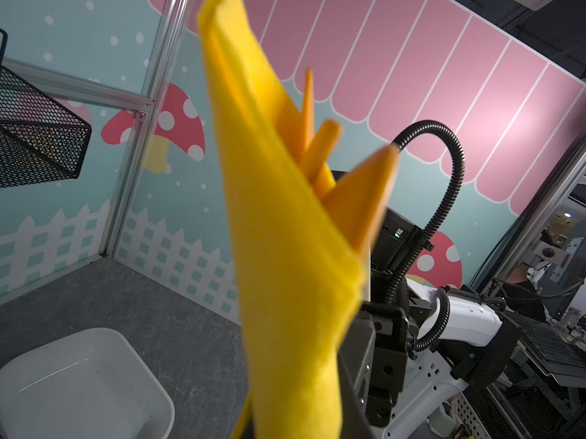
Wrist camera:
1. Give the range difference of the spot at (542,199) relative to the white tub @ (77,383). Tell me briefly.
That's about 11.6 cm.
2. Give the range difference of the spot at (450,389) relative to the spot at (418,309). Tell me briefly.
That's about 14.4 cm.
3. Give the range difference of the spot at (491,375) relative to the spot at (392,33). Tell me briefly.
That's about -18.1 cm.
